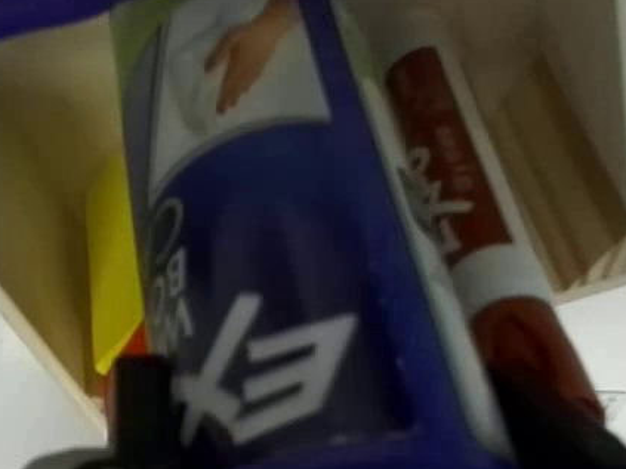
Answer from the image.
What is the depth separation between the blue bottle @ <268, 293> and the red-brown marker @ <460, 188>, the farther of the two (inches)? Roughly is fine.
2 in

Which would the camera see as farther away: the surface at <619, 61> or the surface at <508, 373>?
the surface at <619, 61>

I want the one farther from the camera, the surface at <401, 0> or the surface at <315, 129>.
the surface at <401, 0>

Tell which is farther away: the surface at <14, 190> or the surface at <147, 170>.
the surface at <14, 190>

How far is the red-brown marker @ <460, 188> located from the blue bottle @ <268, 293> (inches)? Roughly is fine.
3 in

